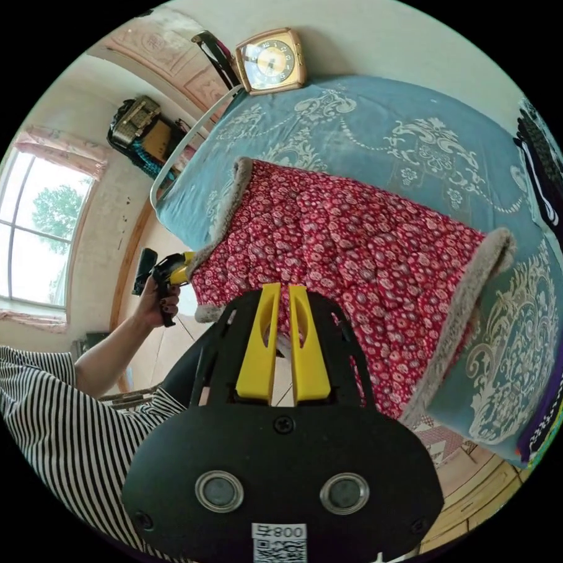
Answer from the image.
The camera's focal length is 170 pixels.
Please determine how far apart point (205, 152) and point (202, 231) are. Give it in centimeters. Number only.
55

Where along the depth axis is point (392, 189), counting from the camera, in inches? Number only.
13

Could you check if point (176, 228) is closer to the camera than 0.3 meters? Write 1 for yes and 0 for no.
0

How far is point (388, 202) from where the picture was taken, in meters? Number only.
0.25

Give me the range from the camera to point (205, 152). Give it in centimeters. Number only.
74

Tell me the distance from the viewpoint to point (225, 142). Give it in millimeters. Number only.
677

